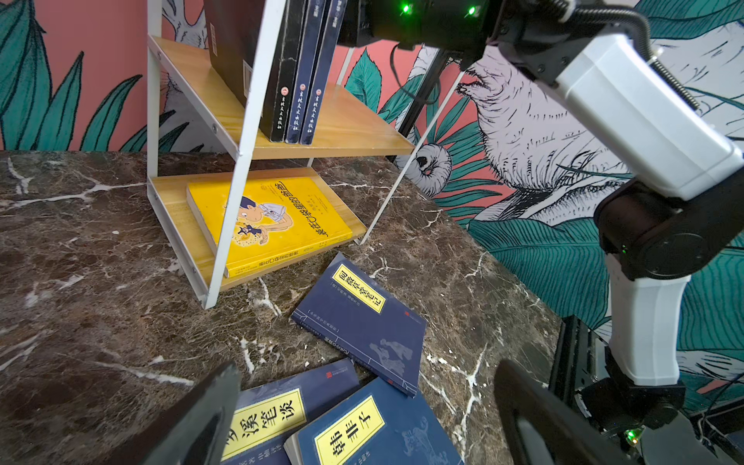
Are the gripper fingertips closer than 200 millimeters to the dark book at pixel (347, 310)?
No
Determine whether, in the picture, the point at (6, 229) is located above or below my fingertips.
Above
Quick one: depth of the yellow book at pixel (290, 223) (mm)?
405 millimeters
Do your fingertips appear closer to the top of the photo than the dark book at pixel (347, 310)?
No
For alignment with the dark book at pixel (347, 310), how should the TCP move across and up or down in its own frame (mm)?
Left 21 millimeters; down 192 millimeters
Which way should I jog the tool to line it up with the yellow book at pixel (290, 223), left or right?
Left
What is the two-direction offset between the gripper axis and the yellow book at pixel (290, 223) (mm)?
Left 109 millimeters; down 93 millimeters
